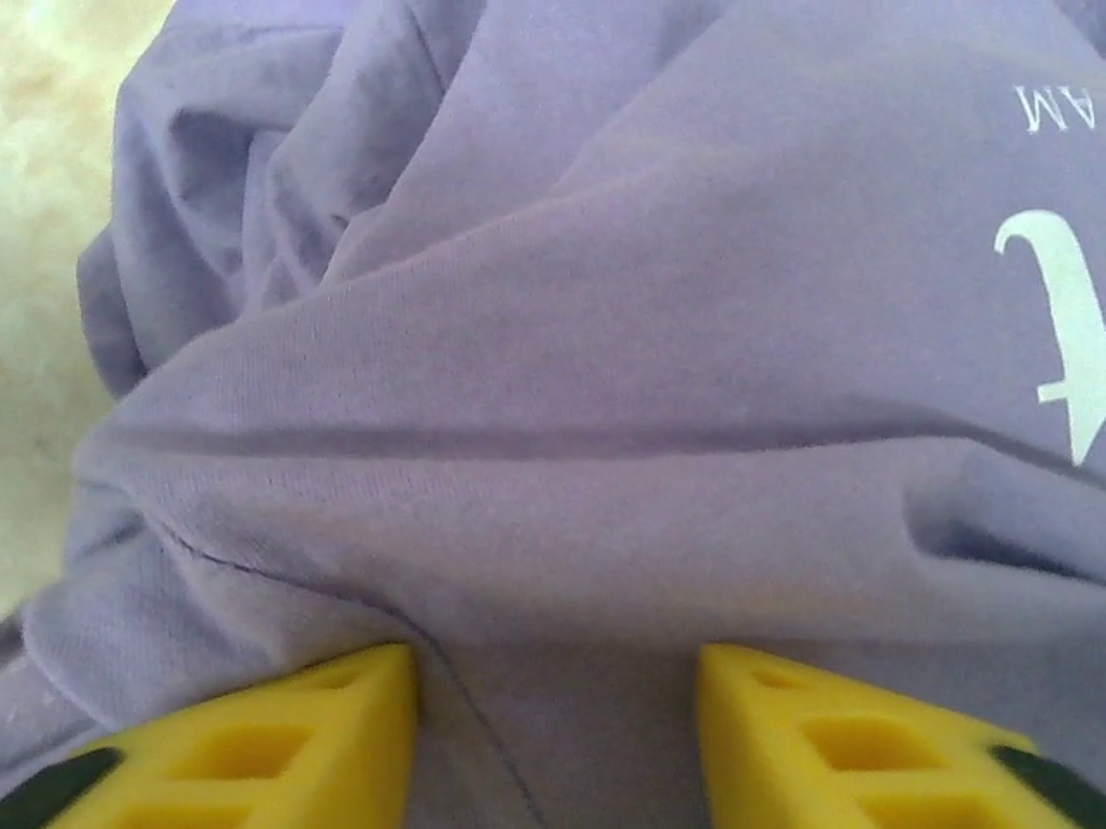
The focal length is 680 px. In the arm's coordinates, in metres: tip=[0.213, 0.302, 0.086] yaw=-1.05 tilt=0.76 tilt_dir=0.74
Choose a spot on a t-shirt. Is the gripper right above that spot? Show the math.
T-shirt: pixel (550, 344)
Spot straight below the gripper: (557, 678)
Gap right in the image ≈ 0.001 m
Gap up in the image ≈ 0.046 m
Image right, in the arm's axes = (cos(yaw), sin(yaw)) = (cos(-1.05), sin(-1.05)) = (0.498, -0.867)
Image up, in the arm's axes = (-sin(yaw), cos(yaw)) = (0.867, 0.498)
Move = gap right · image right + gap up · image up = 0.001 · (0.498, -0.867) + 0.046 · (0.867, 0.498) = (0.040, 0.022) m
New position = tip + move = (0.213, 0.302) + (0.040, 0.022) = (0.253, 0.324) m
Length of the move = √(0.040² + 0.022²) = 0.046 m
Lined up (within 0.02 m)? 0.046 ≥ 0.02, so no
